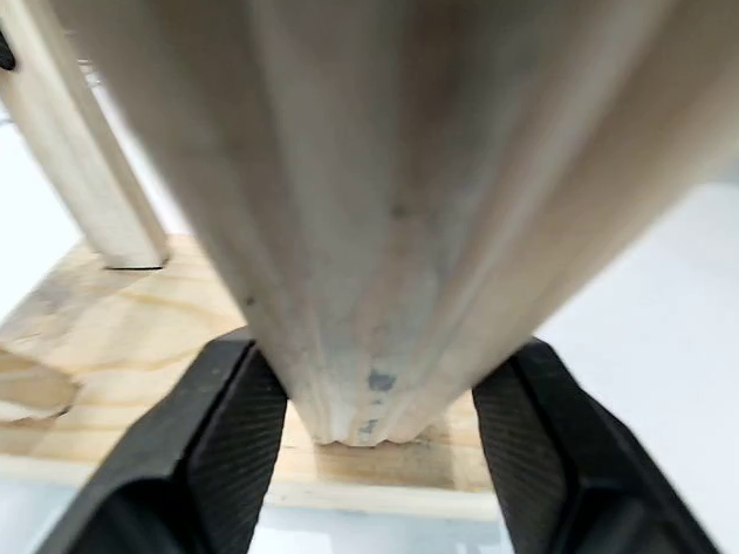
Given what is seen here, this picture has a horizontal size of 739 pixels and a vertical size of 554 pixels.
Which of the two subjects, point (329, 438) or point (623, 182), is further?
point (329, 438)

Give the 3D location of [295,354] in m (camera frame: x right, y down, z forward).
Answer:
(-0.014, 0.014, 0.065)

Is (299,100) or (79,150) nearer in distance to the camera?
(299,100)

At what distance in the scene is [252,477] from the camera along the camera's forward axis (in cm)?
6.5

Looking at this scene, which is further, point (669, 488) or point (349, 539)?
point (349, 539)

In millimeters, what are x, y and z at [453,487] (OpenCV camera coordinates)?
(27, 69, 111)

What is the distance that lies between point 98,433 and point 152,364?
32 mm

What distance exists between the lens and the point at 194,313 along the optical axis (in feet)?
0.59

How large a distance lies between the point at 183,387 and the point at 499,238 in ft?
0.18

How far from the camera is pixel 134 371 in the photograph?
0.495ft

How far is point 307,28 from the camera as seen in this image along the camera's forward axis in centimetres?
3.1

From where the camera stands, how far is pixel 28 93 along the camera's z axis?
0.516ft

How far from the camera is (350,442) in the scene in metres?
0.11

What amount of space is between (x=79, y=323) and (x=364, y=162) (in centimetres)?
20.2

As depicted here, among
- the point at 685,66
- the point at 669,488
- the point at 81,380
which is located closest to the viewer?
the point at 685,66

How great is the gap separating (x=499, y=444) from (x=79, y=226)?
0.741 feet

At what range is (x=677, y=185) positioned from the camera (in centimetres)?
4.0

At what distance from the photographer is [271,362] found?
0.235 feet

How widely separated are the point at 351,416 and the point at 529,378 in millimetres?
45

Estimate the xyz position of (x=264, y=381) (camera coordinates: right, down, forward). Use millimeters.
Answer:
(-21, 21, 71)

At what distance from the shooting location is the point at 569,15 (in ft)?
0.09

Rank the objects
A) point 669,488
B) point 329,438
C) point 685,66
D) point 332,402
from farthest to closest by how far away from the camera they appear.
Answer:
point 329,438
point 332,402
point 669,488
point 685,66
